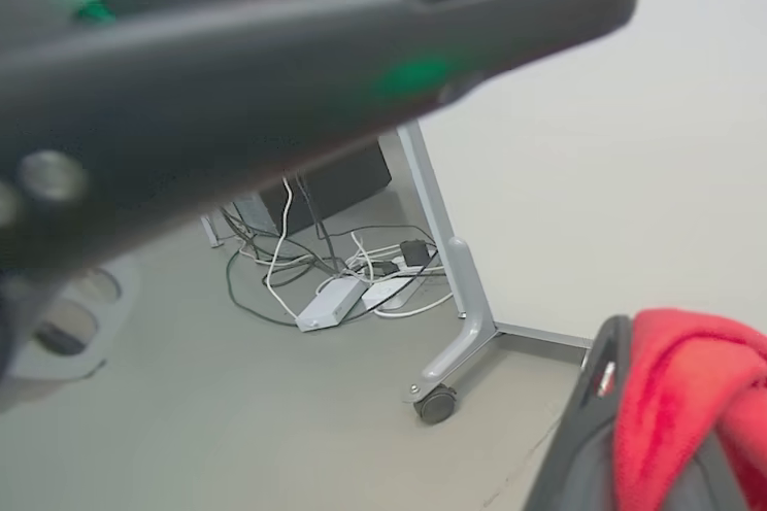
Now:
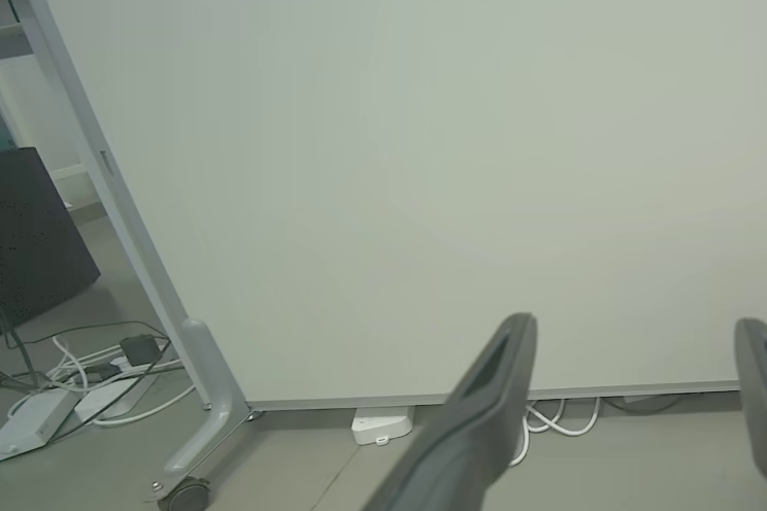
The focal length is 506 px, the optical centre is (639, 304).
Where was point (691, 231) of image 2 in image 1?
out of view
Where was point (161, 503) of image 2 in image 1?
[416, 404]
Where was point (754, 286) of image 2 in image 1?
out of view
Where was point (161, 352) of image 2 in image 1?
[430, 258]
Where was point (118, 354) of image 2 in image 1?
[397, 254]
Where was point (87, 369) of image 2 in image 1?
[374, 263]
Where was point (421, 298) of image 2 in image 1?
[674, 250]
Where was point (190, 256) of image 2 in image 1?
[462, 176]
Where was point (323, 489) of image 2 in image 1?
[549, 425]
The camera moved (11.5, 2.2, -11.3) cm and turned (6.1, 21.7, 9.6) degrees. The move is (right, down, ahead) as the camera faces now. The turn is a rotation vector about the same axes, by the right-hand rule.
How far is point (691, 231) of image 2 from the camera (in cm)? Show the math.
Same point in image 1: out of view, so can't triangulate
Depth by eye ≈ 69.6 cm
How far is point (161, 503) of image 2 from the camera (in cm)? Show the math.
Same point in image 1: (416, 404)
Lens distortion: too large to triangulate
Depth by eye ≈ 69.6 cm
